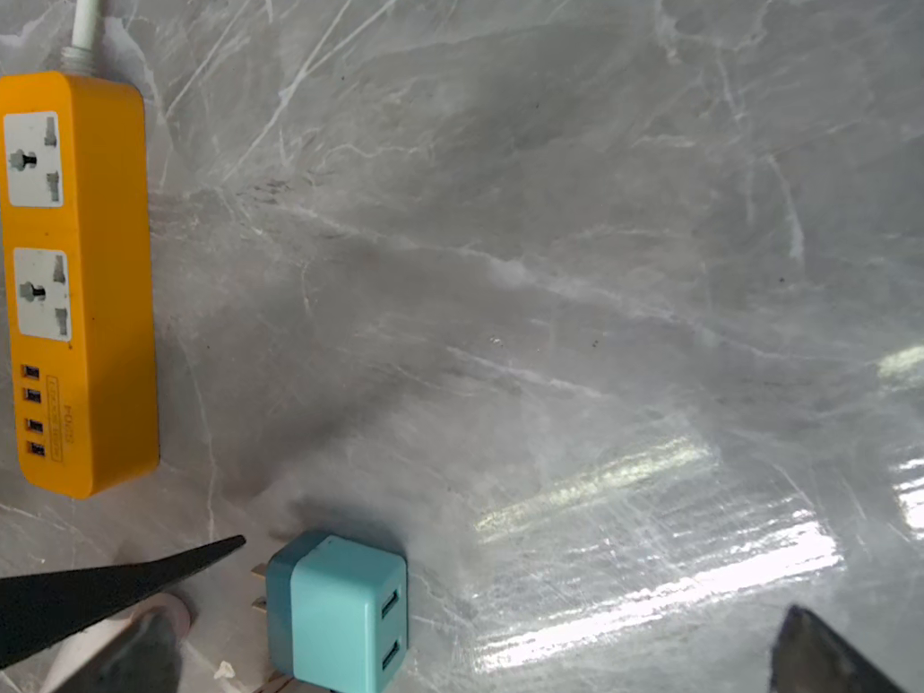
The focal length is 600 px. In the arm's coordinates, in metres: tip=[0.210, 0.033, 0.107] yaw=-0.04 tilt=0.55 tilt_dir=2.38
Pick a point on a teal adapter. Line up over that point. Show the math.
Teal adapter: at (342, 615)
Where the gripper would land: (613, 441)
Error right in the image ≈ -0.086 m
Error up in the image ≈ -0.063 m
Image right, in the arm's axes = (cos(yaw), sin(yaw)) = (cos(-0.04), sin(-0.04)) = (0.999, -0.040)
Image up, in the arm's axes = (-sin(yaw), cos(yaw)) = (0.040, 0.999)
Move = error right * image right + error up * image up = -0.086 * (0.999, -0.040) + (-0.063) * (0.040, 0.999) = (-0.088, -0.059) m
Goal = tip + move = (0.210, 0.033) + (-0.088, -0.059) = (0.122, -0.026) m
Distance to move = sqrt((-0.088)^2 + (-0.059)^2) = 0.106 m
Already lined up (within 0.02 m)? 0.106 >= 0.02, so no
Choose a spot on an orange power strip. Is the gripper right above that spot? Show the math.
Orange power strip: at (79, 294)
Where the gripper would land: (613, 441)
Error right in the image ≈ -0.204 m
Error up in the image ≈ 0.034 m
Image right, in the arm's axes = (cos(yaw), sin(yaw)) = (cos(-0.04), sin(-0.04)) = (0.999, -0.040)
Image up, in the arm's axes = (-sin(yaw), cos(yaw)) = (0.040, 0.999)
Move = error right * image right + error up * image up = -0.204 * (0.999, -0.040) + 0.034 * (0.040, 0.999) = (-0.202, 0.042) m
Goal = tip + move = (0.210, 0.033) + (-0.202, 0.042) = (0.008, 0.075) m
Distance to move = sqrt((-0.202)^2 + 0.042^2) = 0.206 m
Lined up (within 0.02 m)? 0.206 >= 0.02, so no
